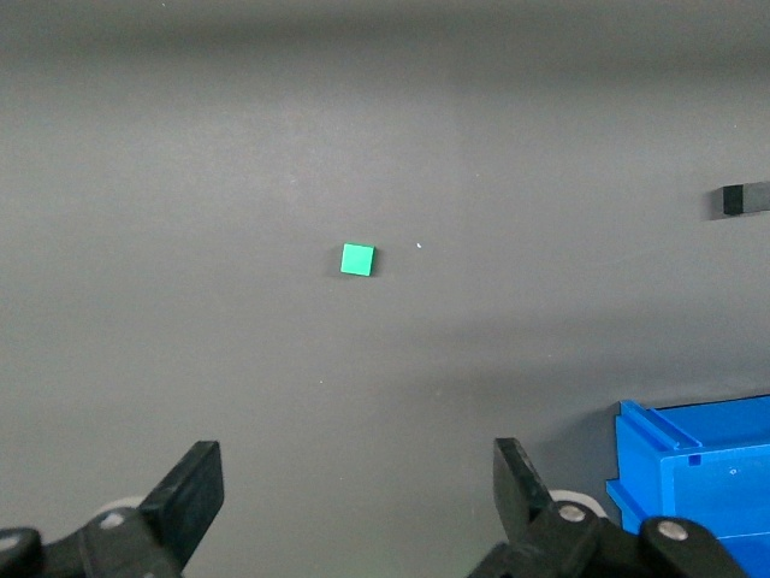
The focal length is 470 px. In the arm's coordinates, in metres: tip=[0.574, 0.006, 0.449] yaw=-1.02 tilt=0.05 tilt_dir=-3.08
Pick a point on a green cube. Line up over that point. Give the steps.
Green cube: at (356, 255)
Spot straight below the gripper: (389, 296)
Gap right in the picture ≈ -0.040 m
Gap up in the picture ≈ 0.055 m
Picture right, in the arm's axes = (cos(yaw), sin(yaw)) = (cos(-1.02), sin(-1.02)) = (0.523, -0.852)
Picture up, in the arm's axes = (-sin(yaw), cos(yaw)) = (0.852, 0.523)
Move = gap right × picture right + gap up × picture up = -0.040 × (0.523, -0.852) + 0.055 × (0.852, 0.523) = (0.026, 0.063) m
Target = tip + move = (0.574, 0.006) + (0.026, 0.063) = (0.600, 0.069) m
Distance to move = √(0.026² + 0.063²) = 0.068 m
Lined up before moving (within 0.02 m)? 0.068 ≥ 0.02, so no
